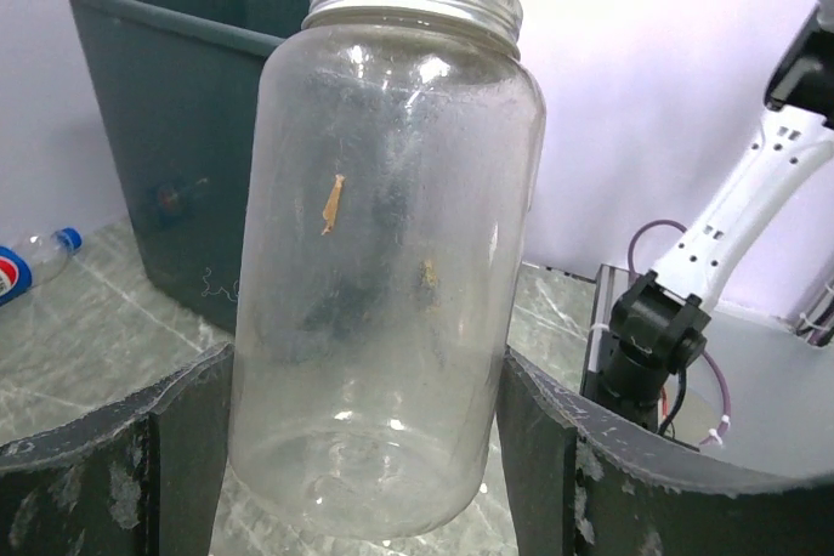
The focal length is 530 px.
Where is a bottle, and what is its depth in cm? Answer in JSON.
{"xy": [400, 122], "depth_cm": 11.0}
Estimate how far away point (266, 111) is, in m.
0.122
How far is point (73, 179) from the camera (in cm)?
70.7
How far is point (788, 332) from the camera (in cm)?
75.0
